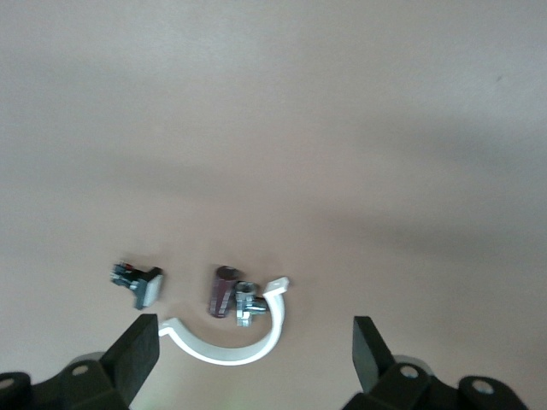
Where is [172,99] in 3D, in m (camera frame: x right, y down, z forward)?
(-0.113, -0.119, 0.358)

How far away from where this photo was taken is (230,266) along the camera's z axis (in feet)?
1.382

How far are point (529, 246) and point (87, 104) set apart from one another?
0.517 metres

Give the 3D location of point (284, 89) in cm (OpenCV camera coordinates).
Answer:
(0.8, -12.2, 33.9)

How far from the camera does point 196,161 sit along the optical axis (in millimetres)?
379

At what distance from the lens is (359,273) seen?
40.0cm

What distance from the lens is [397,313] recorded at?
411mm

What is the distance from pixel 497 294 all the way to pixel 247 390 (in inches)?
14.39

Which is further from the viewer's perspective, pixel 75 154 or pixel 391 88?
pixel 75 154

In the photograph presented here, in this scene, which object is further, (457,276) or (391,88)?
(457,276)

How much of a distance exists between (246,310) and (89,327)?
259 mm

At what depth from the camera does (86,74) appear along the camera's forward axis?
0.361 m

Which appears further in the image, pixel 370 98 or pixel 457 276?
pixel 457 276

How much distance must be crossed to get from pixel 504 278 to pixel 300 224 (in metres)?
0.242

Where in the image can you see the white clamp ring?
(230, 346)

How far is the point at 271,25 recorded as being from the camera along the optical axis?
1.048 ft

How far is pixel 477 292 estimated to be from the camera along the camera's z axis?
387mm

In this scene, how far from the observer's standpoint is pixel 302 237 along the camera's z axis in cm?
39.4
